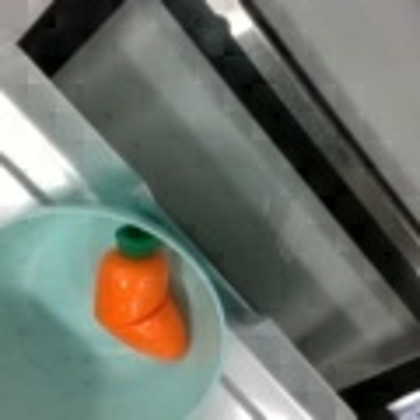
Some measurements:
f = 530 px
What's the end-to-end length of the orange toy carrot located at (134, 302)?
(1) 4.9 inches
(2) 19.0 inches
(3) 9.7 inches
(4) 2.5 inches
(4) 2.5 inches
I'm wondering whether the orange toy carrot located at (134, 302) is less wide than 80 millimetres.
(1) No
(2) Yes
(2) Yes
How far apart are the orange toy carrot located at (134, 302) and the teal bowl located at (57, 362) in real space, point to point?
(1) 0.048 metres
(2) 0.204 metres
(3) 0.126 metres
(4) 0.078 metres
(4) 0.078 metres
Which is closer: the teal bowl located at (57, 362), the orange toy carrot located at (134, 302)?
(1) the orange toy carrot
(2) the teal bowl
(1) the orange toy carrot
